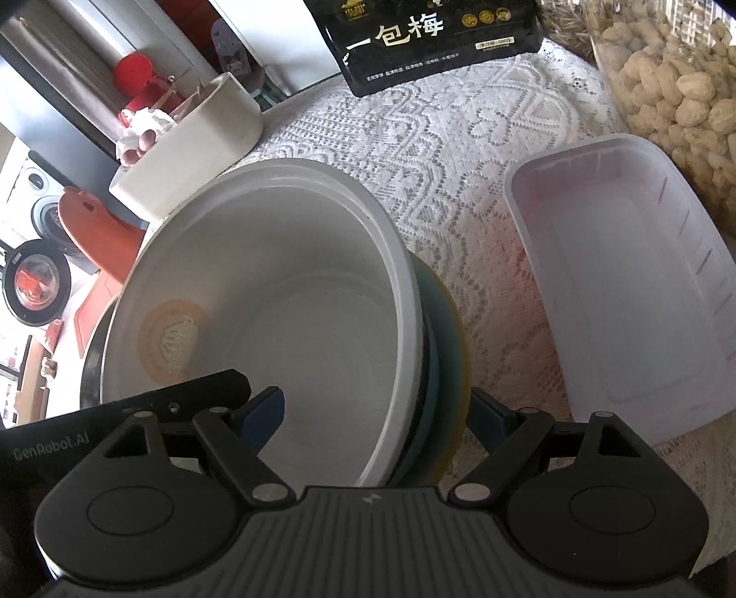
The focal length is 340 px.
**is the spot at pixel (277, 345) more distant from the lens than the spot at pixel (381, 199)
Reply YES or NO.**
NO

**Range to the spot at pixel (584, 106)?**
approx. 21.5 cm

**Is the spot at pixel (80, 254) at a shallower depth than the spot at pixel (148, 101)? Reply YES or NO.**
NO

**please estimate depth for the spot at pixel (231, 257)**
approx. 13.5 cm

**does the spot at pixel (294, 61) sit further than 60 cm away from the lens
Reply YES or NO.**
YES

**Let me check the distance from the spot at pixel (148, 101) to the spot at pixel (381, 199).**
approx. 125.3 cm

